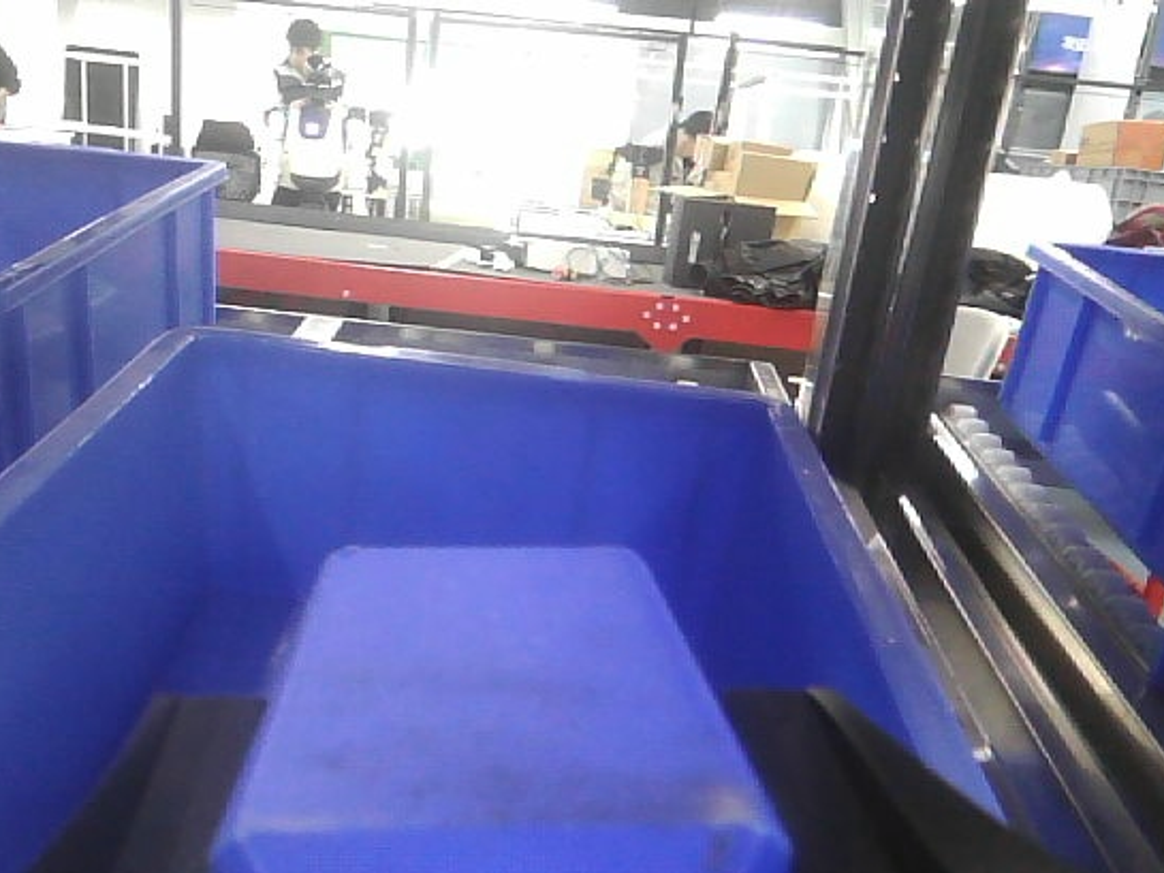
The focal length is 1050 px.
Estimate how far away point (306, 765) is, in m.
0.08
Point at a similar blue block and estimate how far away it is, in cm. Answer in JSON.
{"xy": [494, 643], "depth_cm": 9.9}
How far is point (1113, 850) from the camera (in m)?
0.56
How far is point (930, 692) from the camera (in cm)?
35.8
